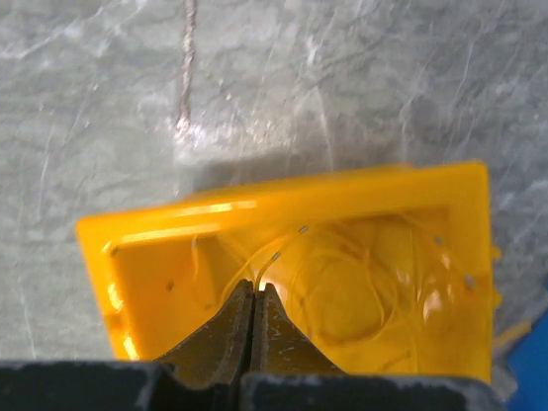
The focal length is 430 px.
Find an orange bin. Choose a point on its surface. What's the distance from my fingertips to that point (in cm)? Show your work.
Where the fingertips would meet: at (259, 290), depth ≈ 14.9 cm
Orange bin: at (366, 239), depth ≈ 19.6 cm
Ahead = object depth - fingertip depth = 19.6 - 14.9 = 4.7 cm
Right of the fingertips ≈ 4.7 cm
Down from the fingertips ≈ -1.8 cm
Total distance = sqrt(ahead^2 + right^2 + down^2) = sqrt(4.7^2 + 4.7^2 + (-1.8)^2) = 6.9 cm
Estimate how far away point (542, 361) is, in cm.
18.3
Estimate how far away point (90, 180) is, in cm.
20.8
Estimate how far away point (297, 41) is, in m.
0.18
